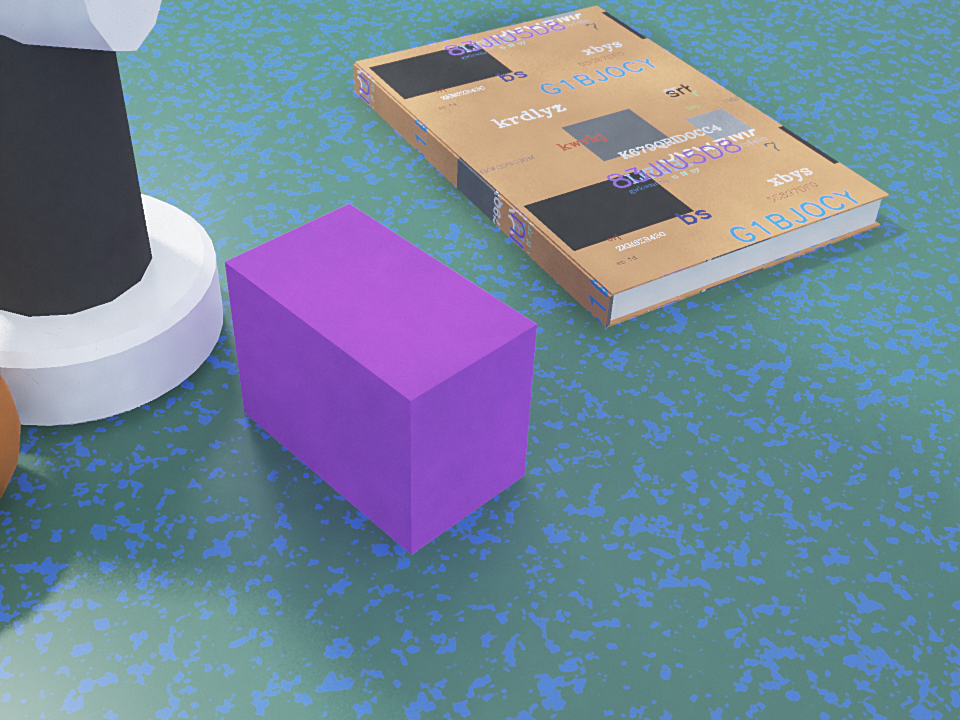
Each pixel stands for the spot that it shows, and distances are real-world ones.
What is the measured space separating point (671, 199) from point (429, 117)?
5.10 inches

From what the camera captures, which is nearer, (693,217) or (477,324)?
(477,324)

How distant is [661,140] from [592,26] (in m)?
0.127

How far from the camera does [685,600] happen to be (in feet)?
1.243

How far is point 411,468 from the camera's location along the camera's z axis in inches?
14.31

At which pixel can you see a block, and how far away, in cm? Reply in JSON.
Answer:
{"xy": [383, 371], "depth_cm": 35.5}

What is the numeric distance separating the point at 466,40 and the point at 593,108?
9.6 cm

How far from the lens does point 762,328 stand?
1.599 ft

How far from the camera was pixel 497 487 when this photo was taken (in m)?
0.409

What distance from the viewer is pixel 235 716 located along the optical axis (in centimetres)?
34.1

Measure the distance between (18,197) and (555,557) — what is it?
213 millimetres

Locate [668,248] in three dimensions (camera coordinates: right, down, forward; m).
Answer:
(0.080, -0.047, 0.499)

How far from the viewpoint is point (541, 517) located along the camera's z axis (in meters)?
0.404

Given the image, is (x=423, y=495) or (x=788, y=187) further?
(x=788, y=187)

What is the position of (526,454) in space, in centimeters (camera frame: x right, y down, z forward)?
(1.7, 3.4, 42.7)

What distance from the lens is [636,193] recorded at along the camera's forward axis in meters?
0.531

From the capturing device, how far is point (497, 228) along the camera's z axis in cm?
53.7

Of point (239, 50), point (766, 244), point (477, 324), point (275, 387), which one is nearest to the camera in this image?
point (477, 324)
